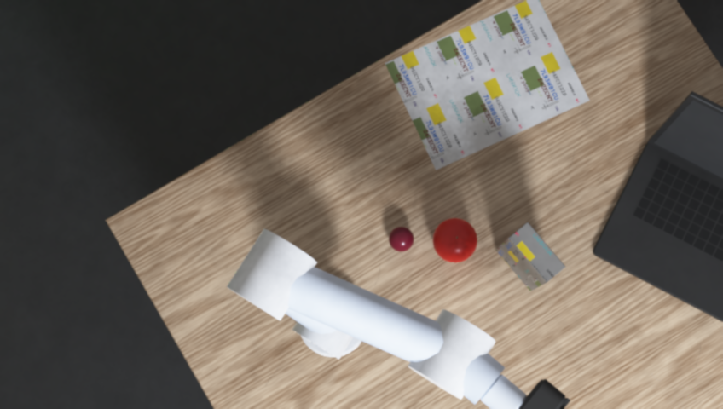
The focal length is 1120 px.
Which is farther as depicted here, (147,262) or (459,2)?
(459,2)

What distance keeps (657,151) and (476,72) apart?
0.342 m

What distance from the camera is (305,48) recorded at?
278.3 cm

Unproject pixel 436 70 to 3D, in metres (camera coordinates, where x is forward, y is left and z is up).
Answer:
(1.966, -0.131, 0.235)

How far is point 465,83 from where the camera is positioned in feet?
6.437

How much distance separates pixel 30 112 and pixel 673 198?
1601mm

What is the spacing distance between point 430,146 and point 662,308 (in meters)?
0.482

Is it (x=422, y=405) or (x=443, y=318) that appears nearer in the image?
(x=443, y=318)

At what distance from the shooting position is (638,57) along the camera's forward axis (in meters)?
1.971

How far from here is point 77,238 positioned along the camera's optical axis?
270.7 cm

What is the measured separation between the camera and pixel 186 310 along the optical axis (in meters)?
1.899

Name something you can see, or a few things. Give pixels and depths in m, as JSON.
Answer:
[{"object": "box", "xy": [530, 257], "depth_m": 1.744}]

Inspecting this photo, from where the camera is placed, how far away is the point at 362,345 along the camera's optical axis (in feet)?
6.203

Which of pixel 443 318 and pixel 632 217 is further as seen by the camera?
pixel 632 217

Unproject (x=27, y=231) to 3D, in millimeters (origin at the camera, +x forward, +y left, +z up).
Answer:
(2709, 806, -65)

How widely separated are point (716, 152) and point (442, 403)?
617 mm

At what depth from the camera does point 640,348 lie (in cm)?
189.2

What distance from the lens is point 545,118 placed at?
1.953 metres
